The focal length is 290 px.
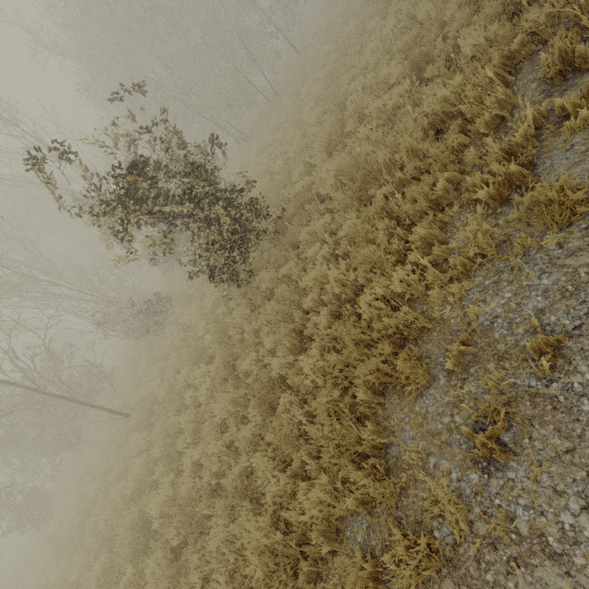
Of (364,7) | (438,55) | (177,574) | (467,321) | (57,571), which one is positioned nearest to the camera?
(467,321)

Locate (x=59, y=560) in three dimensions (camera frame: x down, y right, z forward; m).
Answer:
(8.71, -7.69, 9.63)

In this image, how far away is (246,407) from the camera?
5.99 metres

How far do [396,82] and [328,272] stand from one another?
18.0 ft

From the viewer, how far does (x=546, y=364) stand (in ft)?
7.68

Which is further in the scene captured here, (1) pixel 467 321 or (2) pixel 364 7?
(2) pixel 364 7

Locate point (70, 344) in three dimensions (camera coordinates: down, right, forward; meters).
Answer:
(2.96, -13.22, 17.38)

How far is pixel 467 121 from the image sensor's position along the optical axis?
475cm

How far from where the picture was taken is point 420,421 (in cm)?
315

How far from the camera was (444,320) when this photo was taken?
11.4 feet

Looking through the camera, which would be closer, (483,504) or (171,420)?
(483,504)

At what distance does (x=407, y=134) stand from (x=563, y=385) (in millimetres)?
4438

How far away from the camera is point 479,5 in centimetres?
595

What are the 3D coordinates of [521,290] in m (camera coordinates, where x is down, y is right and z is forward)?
(-0.04, 2.28, 2.96)

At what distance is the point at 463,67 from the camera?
18.2 ft

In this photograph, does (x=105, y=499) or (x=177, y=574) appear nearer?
(x=177, y=574)

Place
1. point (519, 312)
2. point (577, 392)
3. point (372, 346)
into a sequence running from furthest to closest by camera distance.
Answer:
1. point (372, 346)
2. point (519, 312)
3. point (577, 392)

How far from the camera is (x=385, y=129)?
21.1ft

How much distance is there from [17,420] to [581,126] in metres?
22.0

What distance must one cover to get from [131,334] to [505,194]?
691 inches

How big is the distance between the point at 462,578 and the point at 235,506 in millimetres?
3366

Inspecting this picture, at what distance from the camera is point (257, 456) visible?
4758mm

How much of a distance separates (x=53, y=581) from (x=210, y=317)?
10622mm
